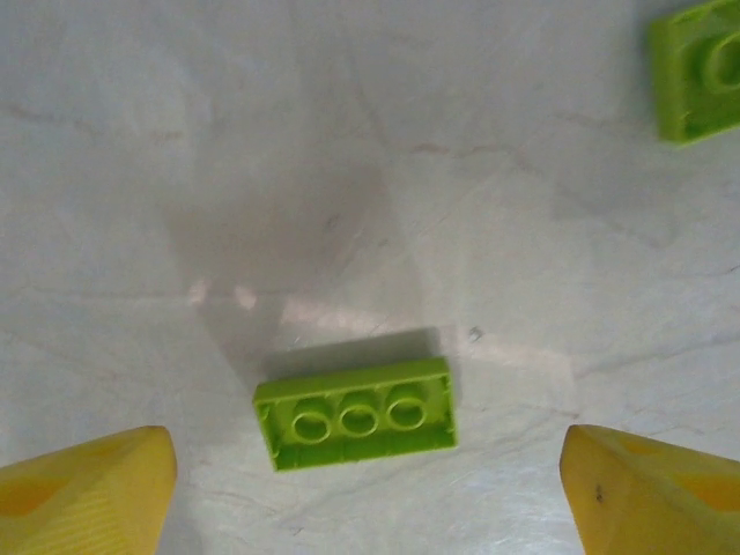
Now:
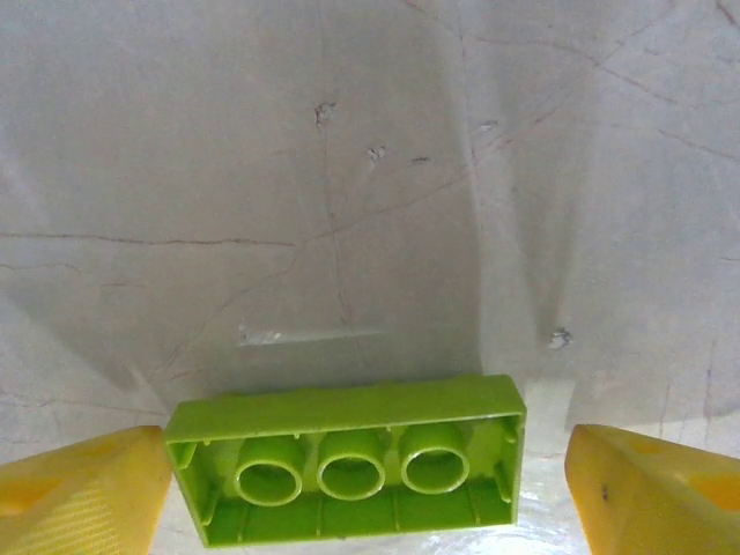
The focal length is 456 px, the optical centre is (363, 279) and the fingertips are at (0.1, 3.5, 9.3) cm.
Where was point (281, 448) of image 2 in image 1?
[317, 405]
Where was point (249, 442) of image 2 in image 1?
[300, 402]
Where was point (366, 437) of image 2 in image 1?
[366, 397]
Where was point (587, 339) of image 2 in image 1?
[491, 334]
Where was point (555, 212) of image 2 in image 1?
[460, 266]
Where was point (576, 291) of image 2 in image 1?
[479, 308]
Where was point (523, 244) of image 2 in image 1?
[444, 284]
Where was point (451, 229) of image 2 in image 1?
[403, 278]
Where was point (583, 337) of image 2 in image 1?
[488, 334]
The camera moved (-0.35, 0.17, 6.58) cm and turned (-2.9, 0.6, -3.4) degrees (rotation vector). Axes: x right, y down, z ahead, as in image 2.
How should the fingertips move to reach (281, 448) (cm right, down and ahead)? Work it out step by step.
Same point in image 1: (317, 405)
Lens distortion: small
With the camera's turn undone = (317, 405) rotated by (2.9, -0.6, 3.4) degrees = (306, 378)
Shift in y = 378 − 448 = -70 px
Pixels from centre = 378 − 279 = 99 px
Depth = (focal length × move down − pixels from centre × move ahead) / shift = (456 × 0.17 − 99 × 6.58) / (-70) = (77.52 − 651.42) / (-70) = -573.9 / (-70) = 8.2 cm
Right of the camera = (x − centre x) × depth / focal length = (281 − 363) × 8.2 / 456 = -1.5 cm
Down from the camera = (y − centre y) × depth / focal length = (448 − 279) × 8.2 / 456 = 3.0 cm
From the fingertips = (right, down, depth) − fingertips = (-1.5, 3.0, 8.2) − (0.1, 3.5, 9.3) = (-1.6, -0.5, -1.1) cm
Between the fingers? yes
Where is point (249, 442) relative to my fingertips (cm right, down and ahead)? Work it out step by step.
Same point in image 1: (300, 402)
Lens distortion: small
With the camera's turn undone = (300, 402) rotated by (2.9, -0.6, 3.4) degrees = (289, 374)
Shift in y = 374 − 442 = -68 px
Pixels from centre = 374 − 279 = 95 px
Depth = (focal length × move down − pixels from centre × move ahead) / shift = (456 × 0.17 − 95 × 6.58) / (-68) = (77.52 − 625.1) / (-68) = -547.58 / (-68) = 8.1 cm
Right of the camera = (x − centre x) × depth / focal length = (249 − 363) × 8.1 / 456 = -2.0 cm
Down from the camera = (y − centre y) × depth / focal length = (442 − 279) × 8.1 / 456 = 2.9 cm
From the fingertips = (right, down, depth) − fingertips = (-2.0, 2.9, 8.1) − (0.1, 3.5, 9.3) = (-2.1, -0.6, -1.2) cm
Between the fingers? maybe
